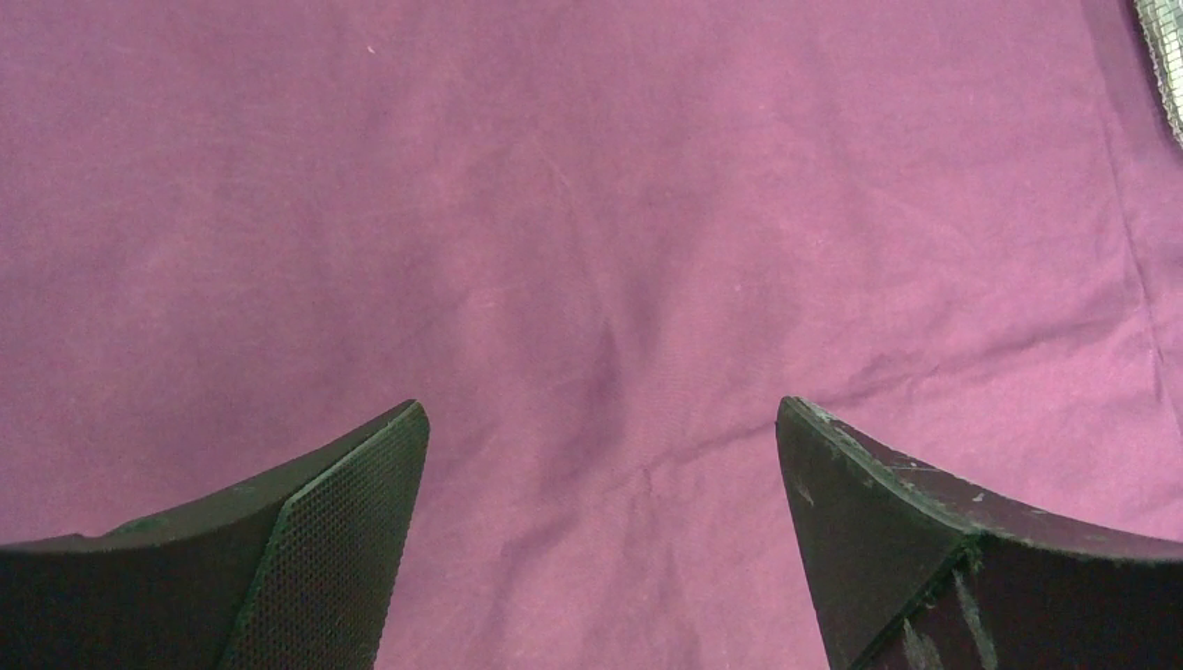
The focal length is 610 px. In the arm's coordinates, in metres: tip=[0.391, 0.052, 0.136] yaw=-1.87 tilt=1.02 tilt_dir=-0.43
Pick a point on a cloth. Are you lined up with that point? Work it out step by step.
Cloth: at (593, 222)
Spot straight below the gripper: (549, 414)
Gap right in the image ≈ 0.018 m
Gap up in the image ≈ 0.086 m
Image right, in the arm's axes = (cos(yaw), sin(yaw)) = (cos(-1.87), sin(-1.87)) = (-0.295, -0.956)
Image up, in the arm's axes = (-sin(yaw), cos(yaw)) = (0.956, -0.295)
Move = gap right × image right + gap up × image up = 0.018 × (-0.295, -0.956) + 0.086 × (0.956, -0.295) = (0.077, -0.043) m
Goal = tip + move = (0.391, 0.052) + (0.077, -0.043) = (0.468, 0.009) m
Length of the move = √(0.077² + (-0.043)²) = 0.088 m
Lined up (within 0.02 m)? 0.088 ≥ 0.02, so no
